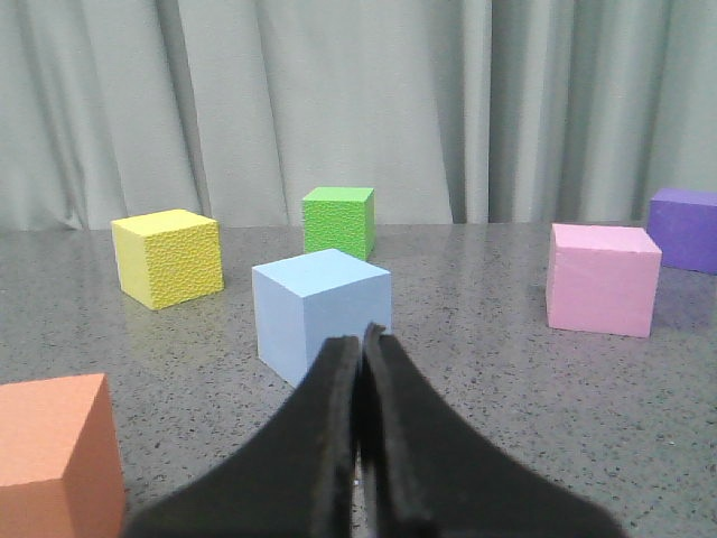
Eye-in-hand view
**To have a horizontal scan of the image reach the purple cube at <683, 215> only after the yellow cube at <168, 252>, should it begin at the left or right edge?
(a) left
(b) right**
a

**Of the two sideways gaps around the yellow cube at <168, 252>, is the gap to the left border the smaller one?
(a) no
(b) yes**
b

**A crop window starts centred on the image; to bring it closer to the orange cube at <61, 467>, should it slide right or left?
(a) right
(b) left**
b

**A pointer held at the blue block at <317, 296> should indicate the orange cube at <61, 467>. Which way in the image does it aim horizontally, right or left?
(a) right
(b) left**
b

